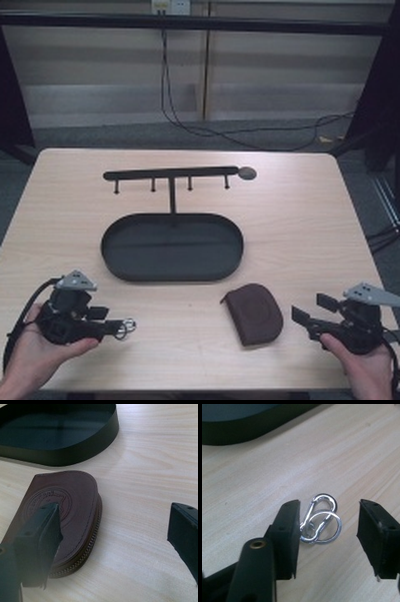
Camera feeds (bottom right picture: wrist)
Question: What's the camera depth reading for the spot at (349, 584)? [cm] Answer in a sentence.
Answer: In this image, the depth of the spot at (349, 584) is roughly 14.1 centimetres.

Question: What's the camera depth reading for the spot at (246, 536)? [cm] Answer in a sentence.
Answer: In this image, the depth of the spot at (246, 536) is roughly 14.1 centimetres.

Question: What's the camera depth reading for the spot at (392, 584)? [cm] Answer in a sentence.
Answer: In this image, the depth of the spot at (392, 584) is roughly 14.7 centimetres.

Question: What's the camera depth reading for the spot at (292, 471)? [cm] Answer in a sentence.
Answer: In this image, the depth of the spot at (292, 471) is roughly 16.5 centimetres.

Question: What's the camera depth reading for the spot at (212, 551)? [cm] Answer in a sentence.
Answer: In this image, the depth of the spot at (212, 551) is roughly 13.4 centimetres.

